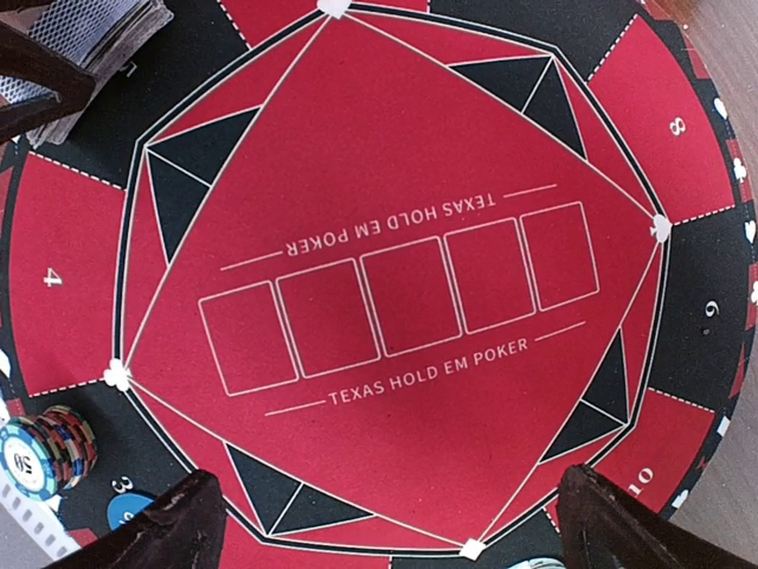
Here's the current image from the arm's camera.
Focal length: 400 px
tcp to the blue disc located at (124, 506) along the approach axis, how far
Answer in centimetres. Digits only.
=> 3.8
wrist cam: the blue disc located at (124, 506) above or below the jaws' center line, how far
Answer in centimetres. Digits only. Positive means down.
=> 8.9
Is the blue disc located at (124, 506) leftward or rightward of the gripper?
=> left
